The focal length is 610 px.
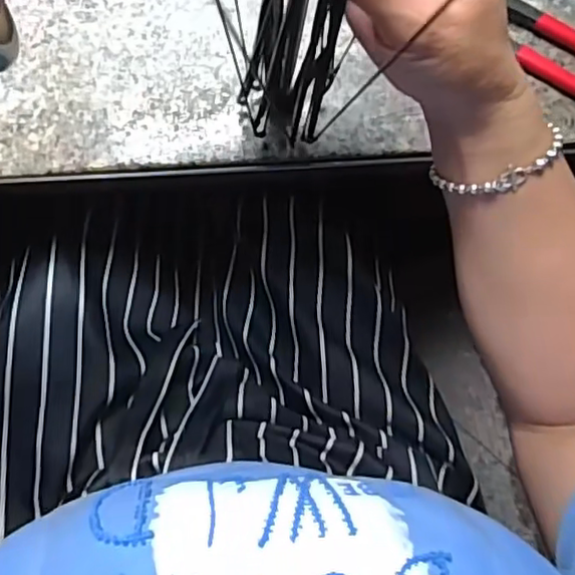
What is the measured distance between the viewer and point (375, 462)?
0.483m

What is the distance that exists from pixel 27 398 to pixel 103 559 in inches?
9.14

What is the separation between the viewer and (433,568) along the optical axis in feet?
0.928

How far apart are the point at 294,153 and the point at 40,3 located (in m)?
0.202

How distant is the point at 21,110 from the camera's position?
14.66 inches

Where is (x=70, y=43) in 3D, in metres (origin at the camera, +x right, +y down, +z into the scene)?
(-0.146, -0.164, 0.376)

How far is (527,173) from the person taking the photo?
10.43 inches

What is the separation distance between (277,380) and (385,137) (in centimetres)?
21.6

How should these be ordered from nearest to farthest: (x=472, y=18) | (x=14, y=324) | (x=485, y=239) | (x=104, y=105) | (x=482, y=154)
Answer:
(x=472, y=18) < (x=482, y=154) < (x=485, y=239) < (x=104, y=105) < (x=14, y=324)

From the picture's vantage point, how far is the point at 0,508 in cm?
46.2

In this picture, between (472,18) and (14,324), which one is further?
(14,324)

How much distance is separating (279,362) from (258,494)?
20.7 centimetres

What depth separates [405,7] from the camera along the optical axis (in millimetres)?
197

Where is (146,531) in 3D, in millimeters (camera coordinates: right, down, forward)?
(-58, 93, 273)

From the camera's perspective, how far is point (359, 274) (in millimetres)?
508

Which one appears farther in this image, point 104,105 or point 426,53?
point 104,105

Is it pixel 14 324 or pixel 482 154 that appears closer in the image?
pixel 482 154

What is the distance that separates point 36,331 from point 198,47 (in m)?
0.242

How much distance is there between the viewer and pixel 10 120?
1.218 ft

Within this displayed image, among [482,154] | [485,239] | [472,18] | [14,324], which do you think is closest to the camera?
[472,18]

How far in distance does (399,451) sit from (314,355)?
9.0cm

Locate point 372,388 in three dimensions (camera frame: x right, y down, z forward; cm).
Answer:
(6.4, 7.0, 50.0)

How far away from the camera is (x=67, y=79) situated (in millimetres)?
375
